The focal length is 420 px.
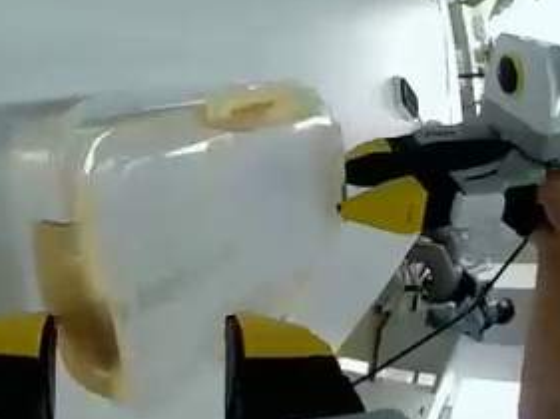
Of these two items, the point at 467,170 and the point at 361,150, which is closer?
the point at 467,170

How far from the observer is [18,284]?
0.16m

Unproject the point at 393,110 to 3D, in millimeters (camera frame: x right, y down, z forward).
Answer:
(181, -140, 626)

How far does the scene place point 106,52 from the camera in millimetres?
184

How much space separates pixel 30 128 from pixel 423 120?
806 millimetres

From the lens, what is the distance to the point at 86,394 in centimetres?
19.6

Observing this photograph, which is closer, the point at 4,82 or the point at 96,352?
the point at 96,352

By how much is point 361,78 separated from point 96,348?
1.505 feet

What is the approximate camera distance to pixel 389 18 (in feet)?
2.08

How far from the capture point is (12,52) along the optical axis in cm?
14.1

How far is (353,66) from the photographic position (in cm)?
47.5

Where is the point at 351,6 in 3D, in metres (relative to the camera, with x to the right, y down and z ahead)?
(0.102, -0.240, 0.480)

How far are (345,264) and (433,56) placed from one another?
75.7 centimetres

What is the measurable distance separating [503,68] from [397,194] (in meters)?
0.12

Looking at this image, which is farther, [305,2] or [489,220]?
[305,2]

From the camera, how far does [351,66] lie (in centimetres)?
47.0

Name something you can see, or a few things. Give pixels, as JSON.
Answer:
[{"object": "clear container", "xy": [180, 226]}]

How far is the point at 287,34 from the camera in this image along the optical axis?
0.34m
